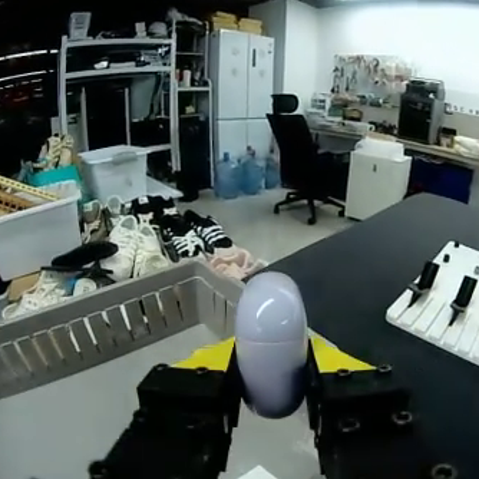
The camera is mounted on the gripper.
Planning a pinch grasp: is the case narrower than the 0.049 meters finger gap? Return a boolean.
true
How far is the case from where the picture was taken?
approximately 0.093 meters
